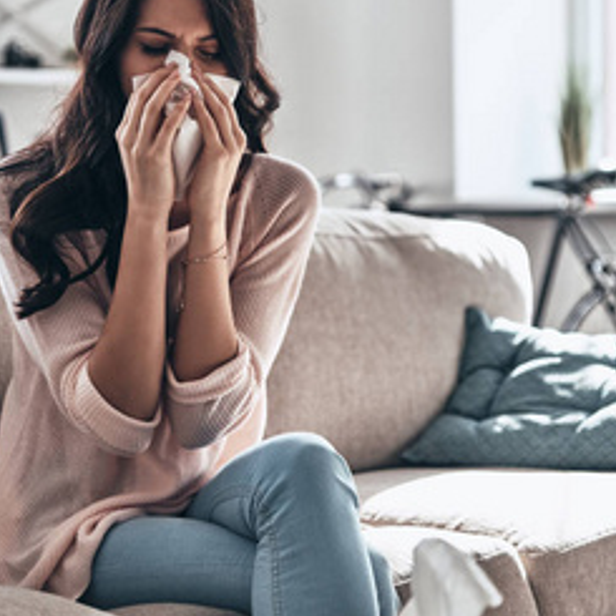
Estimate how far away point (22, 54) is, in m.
4.949
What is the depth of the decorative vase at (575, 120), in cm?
460.4
